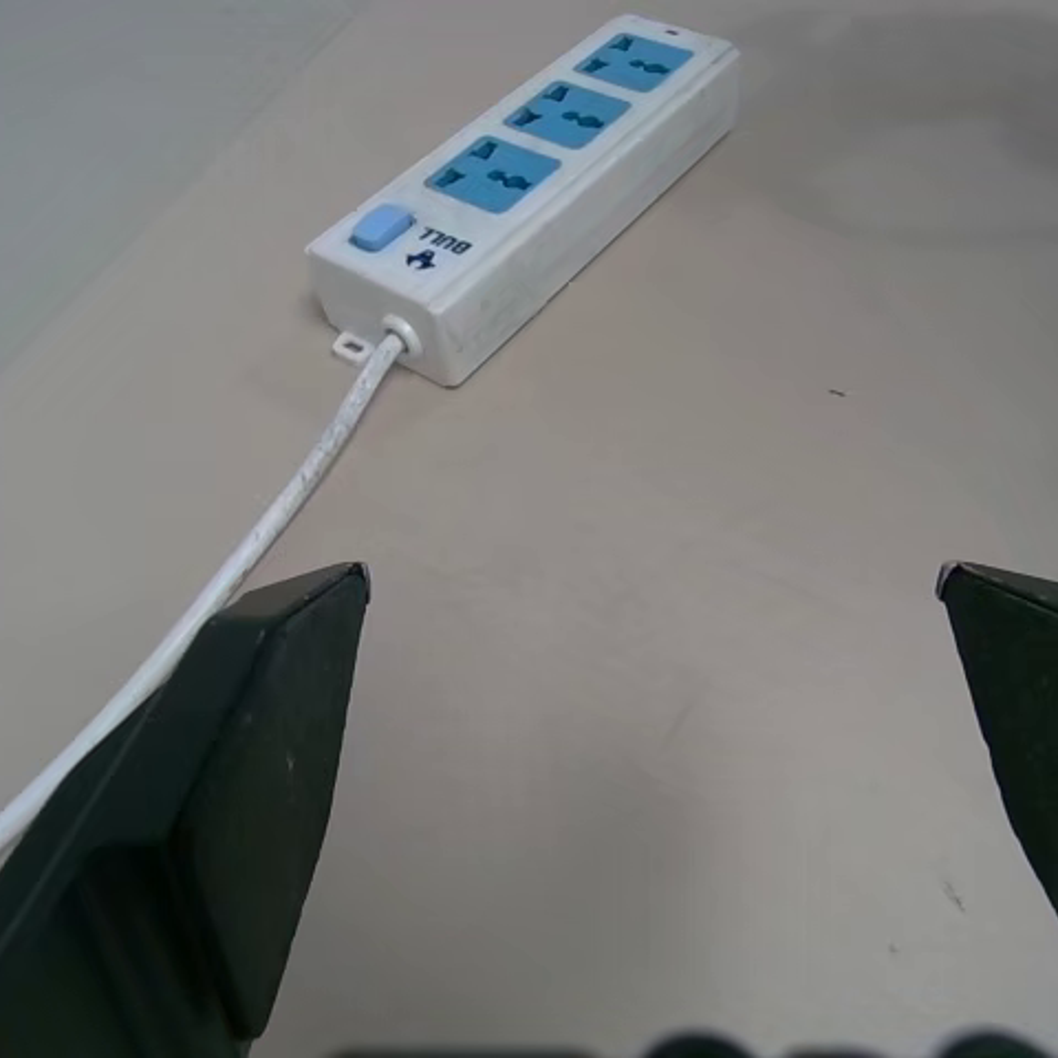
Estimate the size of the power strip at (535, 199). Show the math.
Physical span ~ 18.1 cm
Endpoints: (335, 350), (735, 50)
Span in pixels = sqrt((735 - 335)**2 + (350 - 50)**2) = 500 px
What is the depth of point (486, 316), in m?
0.268
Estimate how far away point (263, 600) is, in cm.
8.5
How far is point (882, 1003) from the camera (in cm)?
17.5
